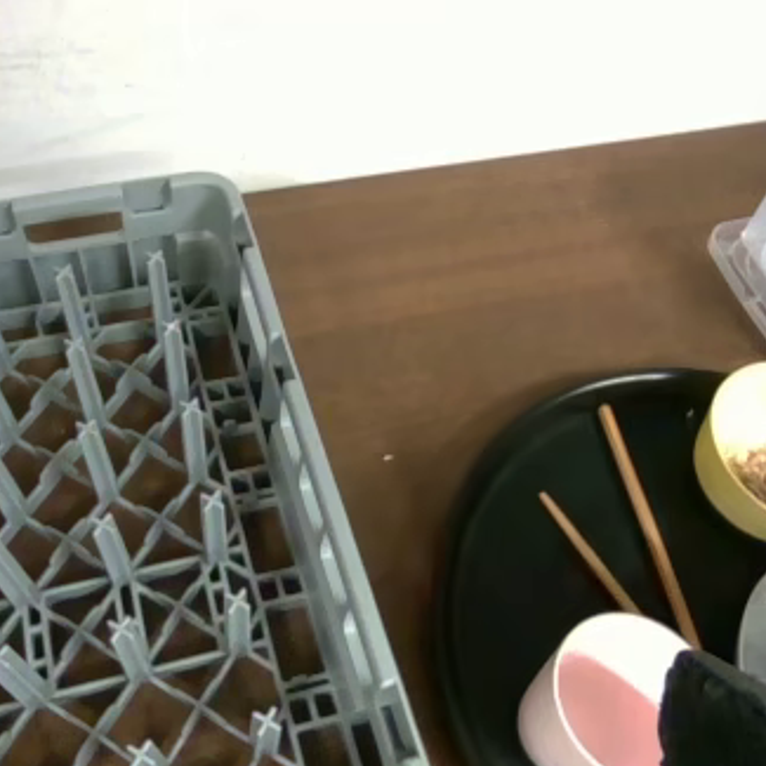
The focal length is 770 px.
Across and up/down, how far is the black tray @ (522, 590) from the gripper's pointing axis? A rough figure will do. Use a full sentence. Move the gripper 13 cm to the right and 21 cm down.
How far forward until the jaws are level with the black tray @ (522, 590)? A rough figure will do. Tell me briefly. Still 29 cm.
